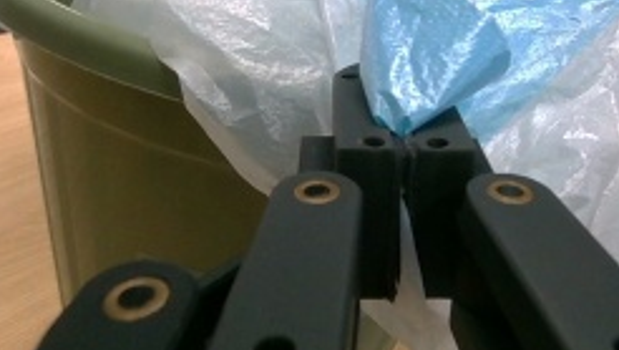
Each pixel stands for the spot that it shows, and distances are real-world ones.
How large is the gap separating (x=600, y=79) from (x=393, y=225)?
83 mm

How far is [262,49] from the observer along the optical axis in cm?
12.5

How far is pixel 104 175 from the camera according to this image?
16.3cm

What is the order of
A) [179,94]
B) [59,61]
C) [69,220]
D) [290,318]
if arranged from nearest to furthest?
[290,318]
[179,94]
[59,61]
[69,220]

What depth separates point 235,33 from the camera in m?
0.133

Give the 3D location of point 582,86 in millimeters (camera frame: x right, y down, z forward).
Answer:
(68, -22, 130)

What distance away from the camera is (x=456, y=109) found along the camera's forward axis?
10.1cm

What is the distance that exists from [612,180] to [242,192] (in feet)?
0.302

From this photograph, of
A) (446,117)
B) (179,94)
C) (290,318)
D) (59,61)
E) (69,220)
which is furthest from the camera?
(69,220)

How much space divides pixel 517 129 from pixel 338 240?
6.7cm

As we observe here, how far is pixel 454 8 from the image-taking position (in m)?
0.109

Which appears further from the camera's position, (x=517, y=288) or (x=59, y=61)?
(x=59, y=61)

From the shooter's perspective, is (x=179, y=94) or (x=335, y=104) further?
(x=179, y=94)

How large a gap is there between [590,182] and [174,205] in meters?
0.109

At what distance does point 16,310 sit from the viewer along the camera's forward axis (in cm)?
30.0

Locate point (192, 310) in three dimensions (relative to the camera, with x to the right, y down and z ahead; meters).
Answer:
(-0.013, 0.015, 0.062)

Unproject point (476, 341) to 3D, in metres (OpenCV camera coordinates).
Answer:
(0.024, 0.024, 0.079)

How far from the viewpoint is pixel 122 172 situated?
0.525 ft

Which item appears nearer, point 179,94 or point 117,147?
point 179,94

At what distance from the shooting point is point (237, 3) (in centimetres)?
13.7

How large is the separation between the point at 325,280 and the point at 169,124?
9.5 centimetres

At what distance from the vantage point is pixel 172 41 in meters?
0.133

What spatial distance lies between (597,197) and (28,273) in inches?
11.98
